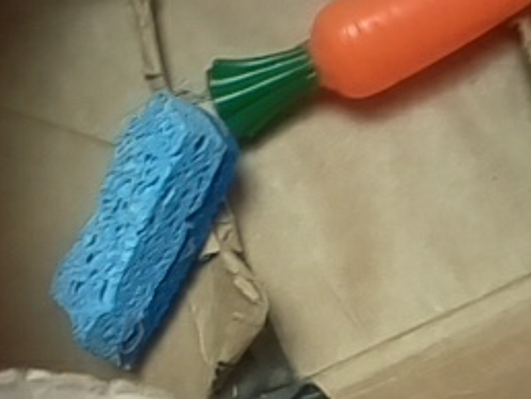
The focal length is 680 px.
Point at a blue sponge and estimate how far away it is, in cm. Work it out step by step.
Position in the image: (120, 278)
Opposite edges: (88, 348), (199, 110)
Apparent size = √((199 - 88)² + (348 - 110)²) = 263 px
True size ≈ 6.9 cm
Distance from the camera = focal length · true size / apparent size = 680 · 6.9 / 263 = 17.8 cm
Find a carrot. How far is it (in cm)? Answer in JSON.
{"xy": [404, 21], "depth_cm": 18.3}
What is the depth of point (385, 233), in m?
0.200
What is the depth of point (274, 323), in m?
0.199
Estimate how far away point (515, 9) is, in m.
0.188
